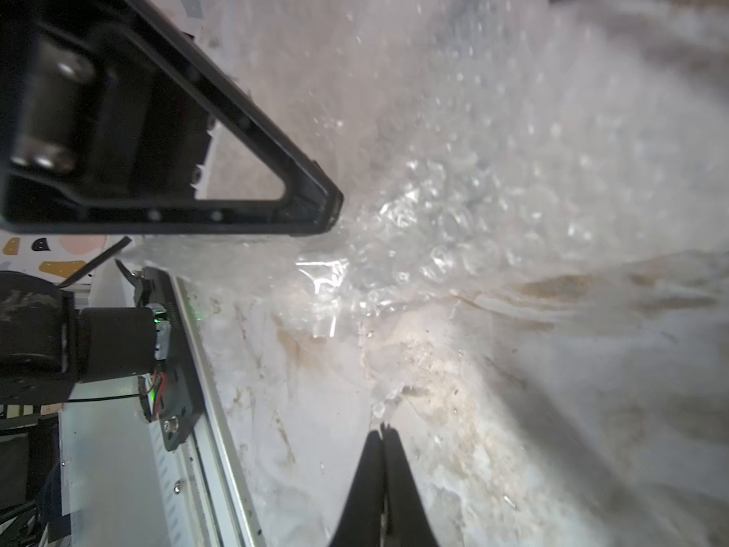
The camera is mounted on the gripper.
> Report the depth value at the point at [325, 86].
That's 206 millimeters.
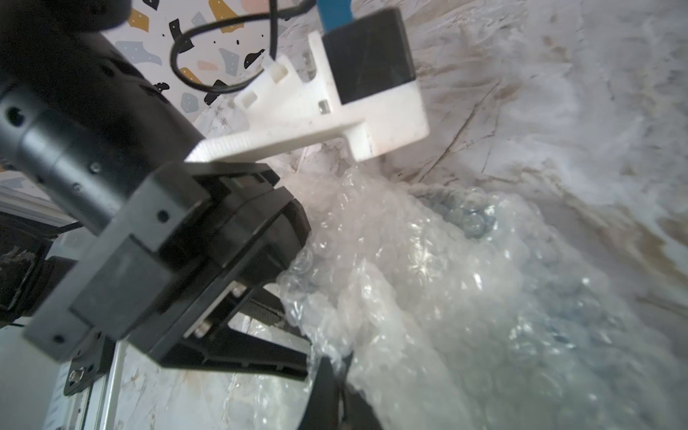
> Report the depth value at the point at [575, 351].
That's 97 millimeters.
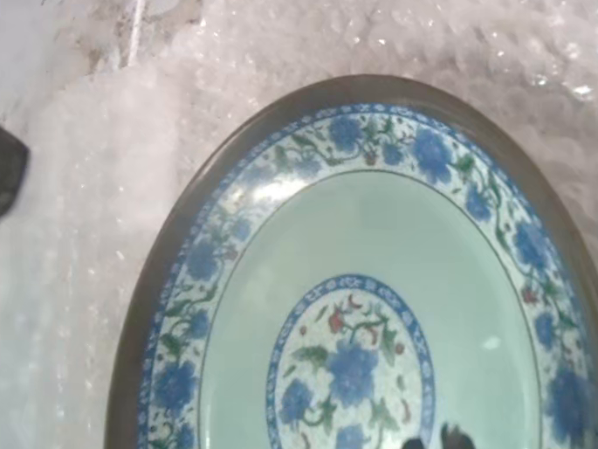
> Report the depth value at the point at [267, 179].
That's 177 millimeters.
